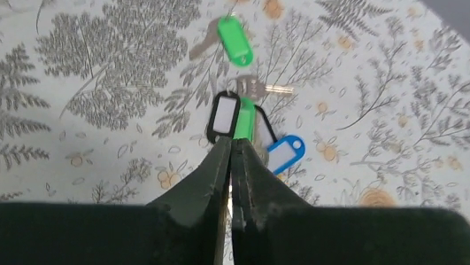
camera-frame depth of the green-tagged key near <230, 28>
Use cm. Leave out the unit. 31.0
